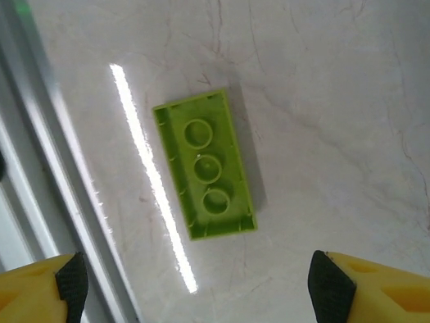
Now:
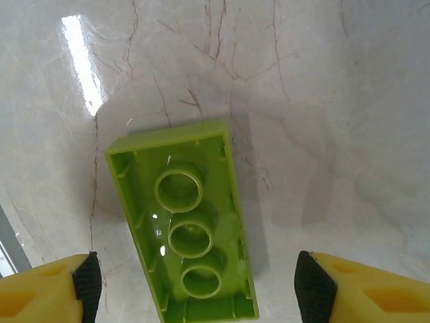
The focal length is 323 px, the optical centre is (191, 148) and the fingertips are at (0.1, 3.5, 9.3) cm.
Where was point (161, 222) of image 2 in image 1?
[187, 159]
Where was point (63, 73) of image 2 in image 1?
[127, 69]
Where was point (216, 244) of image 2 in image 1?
[224, 175]
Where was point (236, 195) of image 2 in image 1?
[235, 138]
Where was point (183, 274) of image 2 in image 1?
[203, 196]
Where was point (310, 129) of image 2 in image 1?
[282, 94]
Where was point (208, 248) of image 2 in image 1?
[218, 175]
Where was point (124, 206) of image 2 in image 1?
[163, 145]
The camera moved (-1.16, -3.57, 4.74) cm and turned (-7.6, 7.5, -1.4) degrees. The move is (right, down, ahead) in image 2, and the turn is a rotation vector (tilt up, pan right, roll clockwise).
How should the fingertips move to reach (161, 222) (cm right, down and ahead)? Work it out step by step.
In image 1: (187, 159)
Lens distortion: small
Without the rotation = (187, 159) rotated by (7.6, -7.5, 1.4) degrees = (144, 115)
Disparity in y = 115 - 222 = -107 px
Pixels from centre = 115 - 148 = -33 px
Depth = (focal length × move down - pixels from centre × move ahead) / disparity = (323 × (-3.57) - (-33) × 4.74) / (-107) = (-1153.11 - (-156.42)) / (-107) = -996.69 / (-107) = 9.3 cm
Right of the camera = (x - centre x) × depth / focal length = (161 - 191) × 9.3 / 323 = -0.9 cm
Down from the camera = (y - centre y) × depth / focal length = (222 - 148) × 9.3 / 323 = 2.1 cm
From the fingertips = (right, down, depth) - fingertips = (-0.9, 2.1, 9.3) - (0.1, 3.5, 9.3) = (-1.0, -1.4, 0.0) cm
Would the fingertips close on that exact spot? maybe
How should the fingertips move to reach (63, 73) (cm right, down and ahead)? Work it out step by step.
In image 1: (127, 69)
Lens distortion: small
Without the rotation = (127, 69) rotated by (7.6, -7.5, 1.4) degrees = (80, 16)
Disparity in y = 16 - 73 = -57 px
Pixels from centre = 16 - 148 = -132 px
Depth = (focal length × move down - pixels from centre × move ahead) / disparity = (323 × (-3.57) - (-132) × 4.74) / (-57) = (-1153.11 - (-625.68)) / (-57) = -527.43 / (-57) = 9.3 cm
Right of the camera = (x - centre x) × depth / focal length = (63 - 191) × 9.3 / 323 = -3.7 cm
Down from the camera = (y - centre y) × depth / focal length = (73 - 148) × 9.3 / 323 = -2.2 cm
From the fingertips = (right, down, depth) - fingertips = (-3.7, -2.2, 9.3) - (0.1, 3.5, 9.3) = (-3.8, -5.7, 0.0) cm
Would the fingertips close on that exact spot? no
